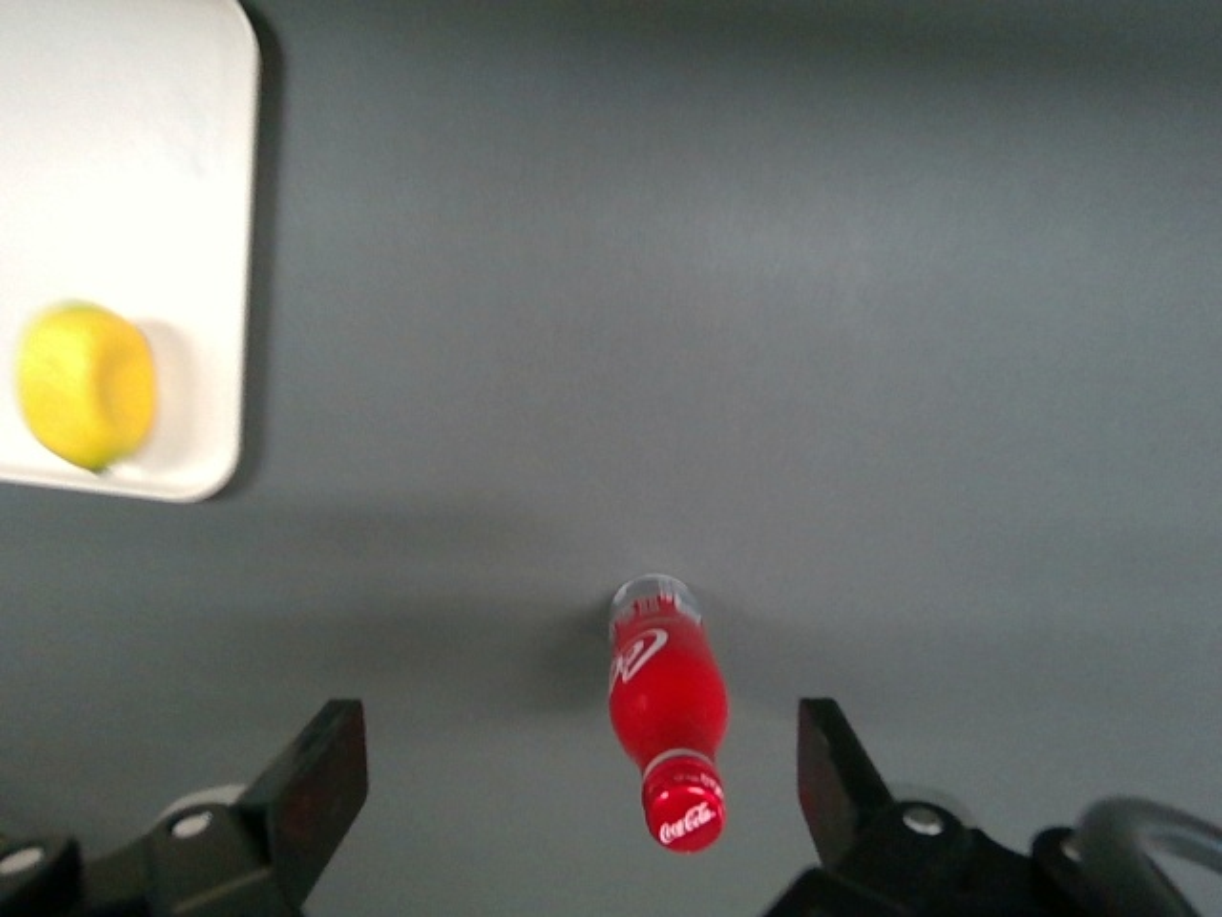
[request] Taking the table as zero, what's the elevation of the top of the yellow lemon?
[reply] 1.9 in.
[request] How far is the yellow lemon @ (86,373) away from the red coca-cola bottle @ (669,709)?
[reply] 12.5 in.
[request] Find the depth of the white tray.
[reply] 14.9 in.
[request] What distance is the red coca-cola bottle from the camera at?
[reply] 11.0 in.
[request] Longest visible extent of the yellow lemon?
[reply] 3.2 in.
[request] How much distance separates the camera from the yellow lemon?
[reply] 13.9 in.
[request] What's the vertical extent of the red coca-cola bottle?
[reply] 7.6 in.
